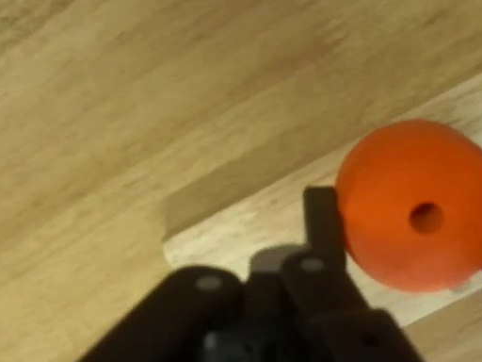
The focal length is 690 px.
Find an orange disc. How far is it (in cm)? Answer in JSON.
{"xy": [423, 194], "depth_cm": 15.0}
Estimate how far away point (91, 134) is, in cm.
19.7
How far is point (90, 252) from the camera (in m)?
0.204
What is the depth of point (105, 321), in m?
0.207
